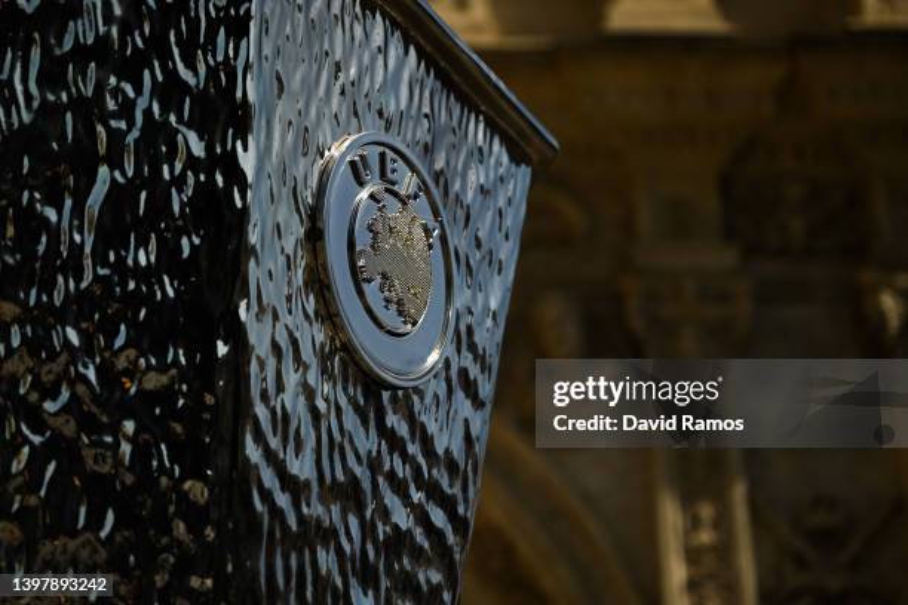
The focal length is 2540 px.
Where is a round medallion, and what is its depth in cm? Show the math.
Position in the image: (385, 257)
Edges: (361, 135), (408, 384)
Apparent size = √((408 − 361)² + (384 − 135)²) = 253 px
Physical size ≈ 34.0 cm
Distance from the camera = focal length × physical size / apparent size = 2540 × 34.0 / 253 = 341.3 cm
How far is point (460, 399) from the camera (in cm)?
353.9
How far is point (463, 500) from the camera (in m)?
3.522
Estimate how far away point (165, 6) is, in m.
3.284
